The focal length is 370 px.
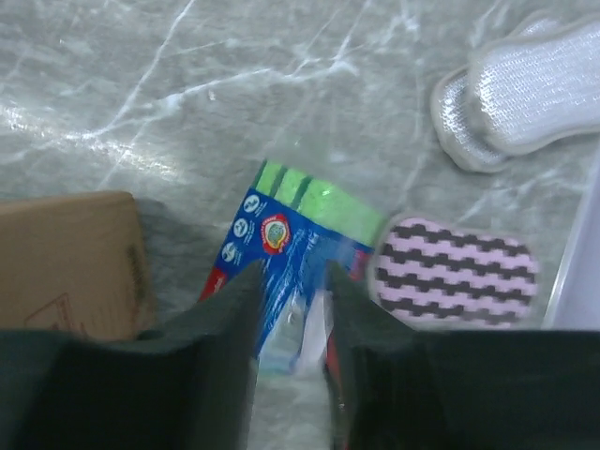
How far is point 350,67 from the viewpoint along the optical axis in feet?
0.992

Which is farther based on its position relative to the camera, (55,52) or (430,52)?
(430,52)

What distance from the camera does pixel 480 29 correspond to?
316mm

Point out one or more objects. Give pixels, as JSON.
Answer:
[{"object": "blue-green packet", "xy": [294, 220]}]

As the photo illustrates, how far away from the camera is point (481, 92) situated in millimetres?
279

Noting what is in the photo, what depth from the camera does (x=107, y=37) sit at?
0.910 ft

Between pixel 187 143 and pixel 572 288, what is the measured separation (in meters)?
0.375

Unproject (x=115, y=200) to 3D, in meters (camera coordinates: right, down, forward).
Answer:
(-0.121, -0.015, 0.233)

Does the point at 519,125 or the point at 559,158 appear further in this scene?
the point at 559,158

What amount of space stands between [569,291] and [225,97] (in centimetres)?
35.9

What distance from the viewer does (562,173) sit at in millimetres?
332

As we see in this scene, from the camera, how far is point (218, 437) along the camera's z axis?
78 millimetres

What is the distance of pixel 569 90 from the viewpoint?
11.30 inches

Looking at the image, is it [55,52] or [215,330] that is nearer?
[215,330]

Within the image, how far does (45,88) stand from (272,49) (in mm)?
174

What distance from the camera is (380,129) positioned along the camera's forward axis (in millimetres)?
307

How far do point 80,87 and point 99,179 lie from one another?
71mm

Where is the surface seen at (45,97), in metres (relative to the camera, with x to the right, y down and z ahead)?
(-0.196, -0.095, 0.273)
